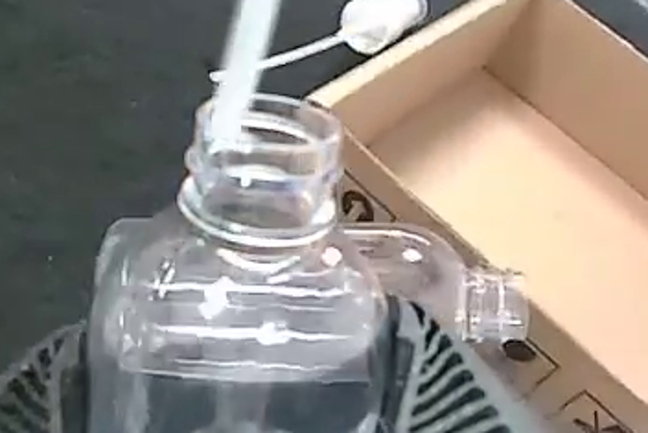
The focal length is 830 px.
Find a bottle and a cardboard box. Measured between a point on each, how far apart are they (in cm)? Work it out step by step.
Bottle: pixel (236, 354), depth ≈ 11.1 cm
Cardboard box: pixel (514, 131), depth ≈ 34.6 cm
Offset across the image ≈ 11.8 cm
Depth offset = 34.6 - 11.1 = 23.5 cm
Straight-line distance = sqrt(offset across the image^2 + depth offset^2) = sqrt(11.8^2 + 23.5^2) = 26.3 cm
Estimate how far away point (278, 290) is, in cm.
11.4
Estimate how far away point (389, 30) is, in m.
0.350
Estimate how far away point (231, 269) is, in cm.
11.5
